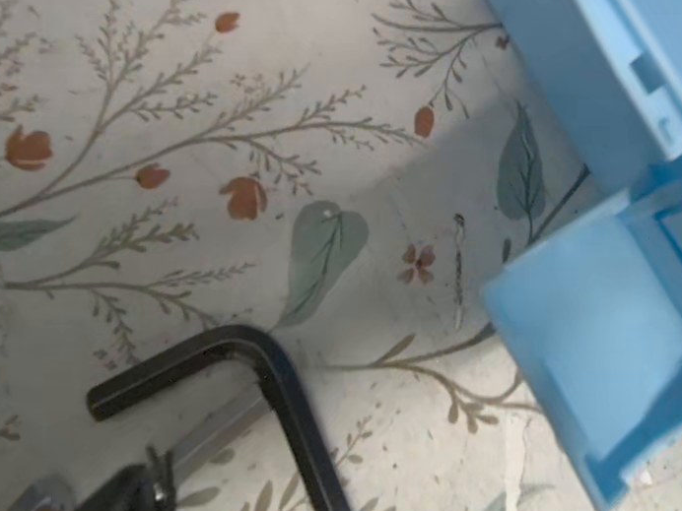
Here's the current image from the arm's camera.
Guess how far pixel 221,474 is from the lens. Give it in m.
about 0.189 meters
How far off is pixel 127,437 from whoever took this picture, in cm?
about 19.0 centimeters
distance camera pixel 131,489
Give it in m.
about 0.102 meters
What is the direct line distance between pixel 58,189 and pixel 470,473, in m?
about 0.128 meters
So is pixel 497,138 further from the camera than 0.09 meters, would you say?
yes
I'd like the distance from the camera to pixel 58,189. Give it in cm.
about 19.3 centimeters
